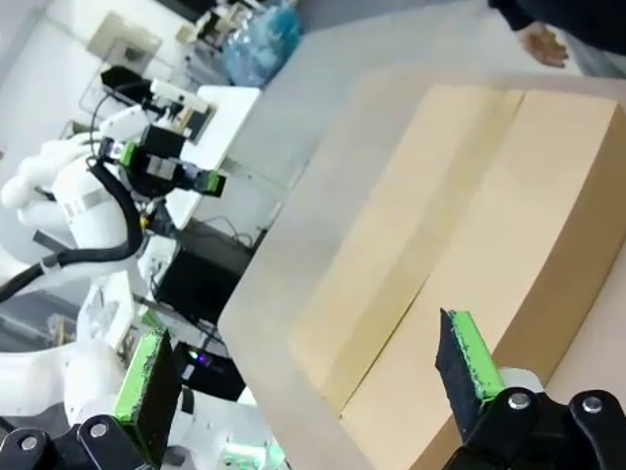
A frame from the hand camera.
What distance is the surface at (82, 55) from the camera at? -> About 431.9 centimeters from the camera.
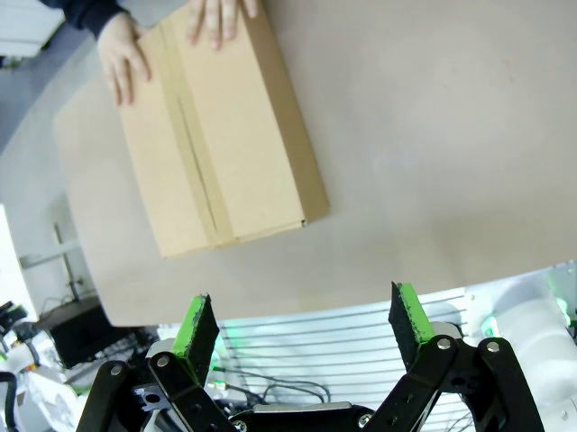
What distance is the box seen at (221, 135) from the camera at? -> About 40.1 centimeters from the camera.
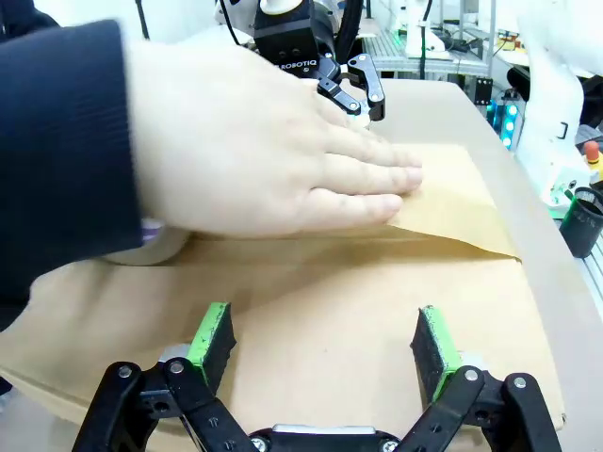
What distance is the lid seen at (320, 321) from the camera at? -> About 16.1 centimeters from the camera.
